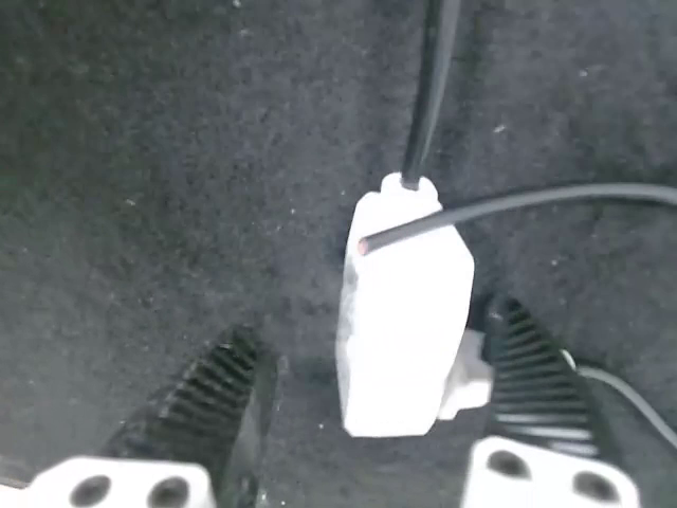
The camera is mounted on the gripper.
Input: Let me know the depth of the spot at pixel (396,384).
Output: Approximately 10.6 cm.
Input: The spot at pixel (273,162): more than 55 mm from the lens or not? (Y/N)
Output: Y.
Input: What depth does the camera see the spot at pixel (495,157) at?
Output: Approximately 10.4 cm.
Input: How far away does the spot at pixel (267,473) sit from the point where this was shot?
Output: Approximately 16.1 cm.
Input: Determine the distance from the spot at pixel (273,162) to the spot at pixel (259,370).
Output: Approximately 4.7 cm.
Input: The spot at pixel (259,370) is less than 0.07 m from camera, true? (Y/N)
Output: N.
